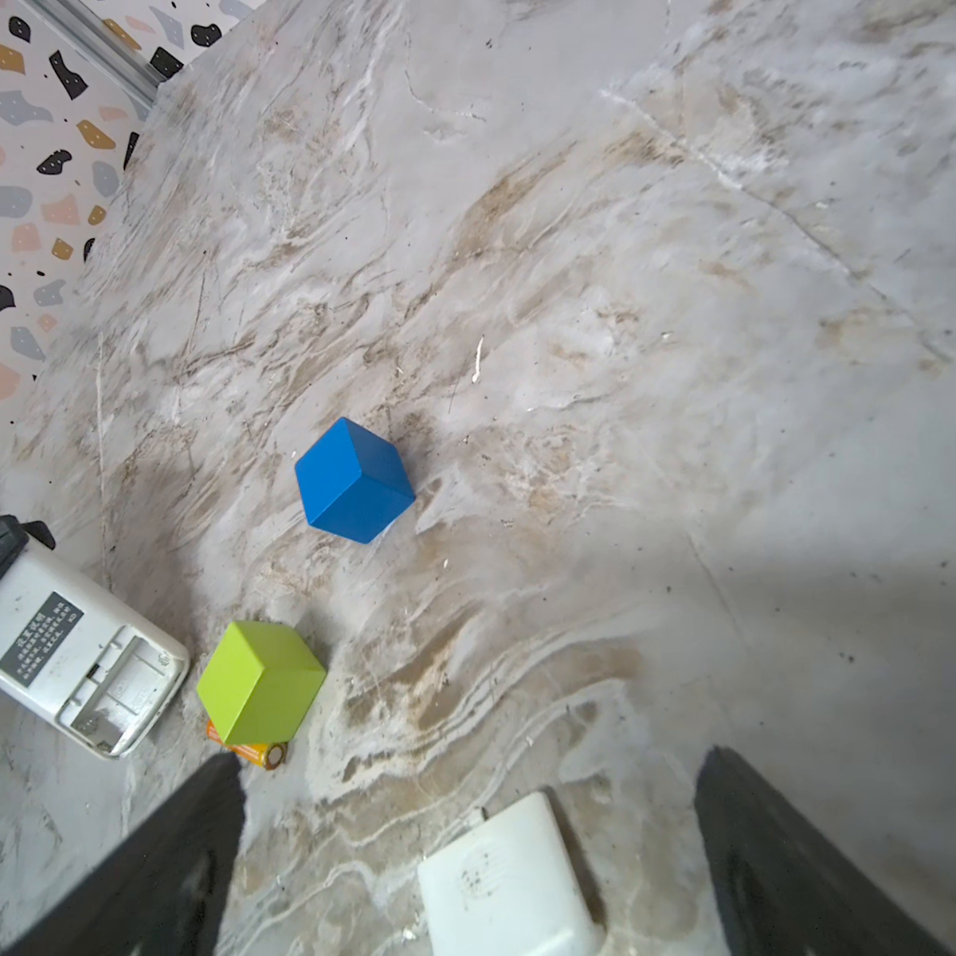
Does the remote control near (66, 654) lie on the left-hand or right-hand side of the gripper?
left
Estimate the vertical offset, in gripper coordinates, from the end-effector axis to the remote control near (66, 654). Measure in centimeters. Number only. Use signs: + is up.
-9.1
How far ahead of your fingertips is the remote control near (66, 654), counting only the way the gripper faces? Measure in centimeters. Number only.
12.3
